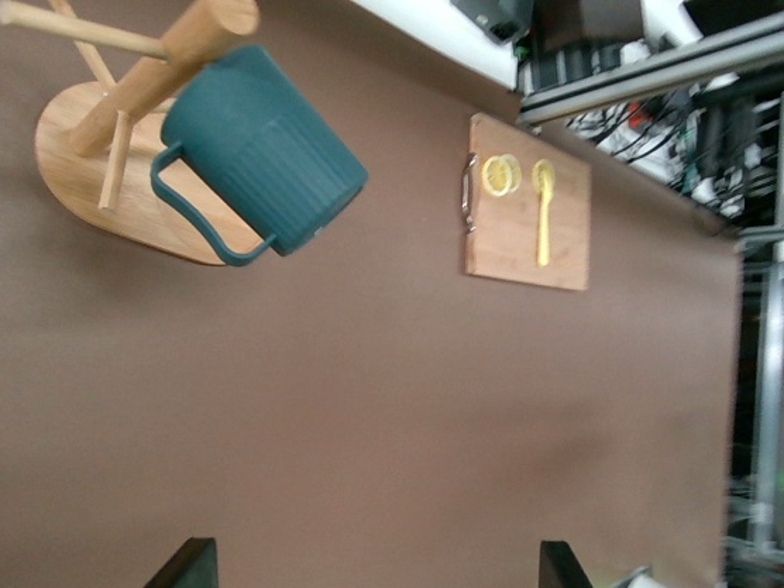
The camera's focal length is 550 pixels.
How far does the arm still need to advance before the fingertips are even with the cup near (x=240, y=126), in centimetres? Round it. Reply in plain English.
Looking down the gripper's axis, the fingertips are behind the cup near (x=240, y=126) by 15 centimetres.

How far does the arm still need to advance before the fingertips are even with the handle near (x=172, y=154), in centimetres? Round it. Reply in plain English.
Looking down the gripper's axis, the fingertips are behind the handle near (x=172, y=154) by 16 centimetres.

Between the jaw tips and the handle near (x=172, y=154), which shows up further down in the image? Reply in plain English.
The jaw tips are further down in the image.

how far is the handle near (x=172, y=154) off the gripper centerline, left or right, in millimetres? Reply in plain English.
Laterally, the handle near (x=172, y=154) lies away from the gripper tips by 127 millimetres to the left.

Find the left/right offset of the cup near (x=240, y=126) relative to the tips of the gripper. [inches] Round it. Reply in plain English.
Measured left/right from the fingertips, the cup near (x=240, y=126) sits 3 inches to the left.

